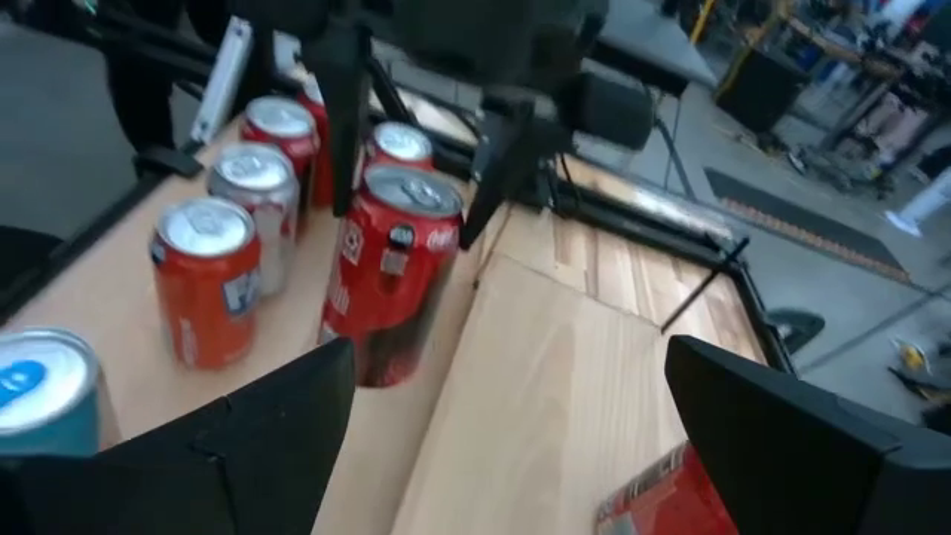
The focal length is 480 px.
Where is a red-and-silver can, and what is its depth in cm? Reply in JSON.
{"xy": [397, 244], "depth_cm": 23.2}
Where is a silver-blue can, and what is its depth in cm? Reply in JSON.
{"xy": [48, 358], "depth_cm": 20.6}
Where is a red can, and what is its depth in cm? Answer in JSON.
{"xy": [205, 244], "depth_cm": 29.6}
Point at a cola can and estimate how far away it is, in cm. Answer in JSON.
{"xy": [308, 103], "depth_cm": 45.7}
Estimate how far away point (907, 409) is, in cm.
206.2
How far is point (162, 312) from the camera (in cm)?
32.4
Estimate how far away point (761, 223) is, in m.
2.91
